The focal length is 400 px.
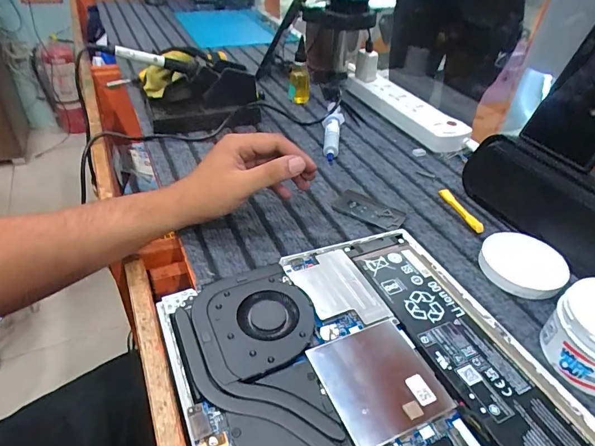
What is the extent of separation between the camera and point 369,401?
27.1 centimetres

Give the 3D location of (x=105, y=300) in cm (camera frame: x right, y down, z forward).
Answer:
(-58.0, 23.5, 121.8)

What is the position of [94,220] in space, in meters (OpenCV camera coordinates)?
(-0.183, -0.002, 0.364)

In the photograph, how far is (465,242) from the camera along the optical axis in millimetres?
438

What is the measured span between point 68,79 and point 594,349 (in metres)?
2.313

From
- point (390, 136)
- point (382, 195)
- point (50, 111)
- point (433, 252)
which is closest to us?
point (433, 252)

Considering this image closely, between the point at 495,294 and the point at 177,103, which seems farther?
the point at 177,103

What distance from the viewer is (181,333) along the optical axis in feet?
1.026

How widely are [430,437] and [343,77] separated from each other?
682mm

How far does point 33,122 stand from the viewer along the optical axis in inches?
87.35

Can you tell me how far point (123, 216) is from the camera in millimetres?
366

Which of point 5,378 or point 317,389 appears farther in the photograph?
point 5,378

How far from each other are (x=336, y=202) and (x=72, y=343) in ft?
3.453

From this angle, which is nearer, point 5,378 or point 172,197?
point 172,197

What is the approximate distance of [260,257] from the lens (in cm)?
40.7

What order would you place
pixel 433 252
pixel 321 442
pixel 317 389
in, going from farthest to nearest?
pixel 433 252 > pixel 317 389 > pixel 321 442

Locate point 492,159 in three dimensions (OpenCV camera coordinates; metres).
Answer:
(0.234, -0.077, 0.486)

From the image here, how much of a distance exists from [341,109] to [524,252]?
0.356 meters

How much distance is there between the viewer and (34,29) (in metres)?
1.850

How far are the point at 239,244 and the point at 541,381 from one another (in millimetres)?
285

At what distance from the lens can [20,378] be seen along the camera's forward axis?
1.119 m

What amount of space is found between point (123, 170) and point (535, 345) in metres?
0.730

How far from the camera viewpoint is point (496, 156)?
48.1 centimetres
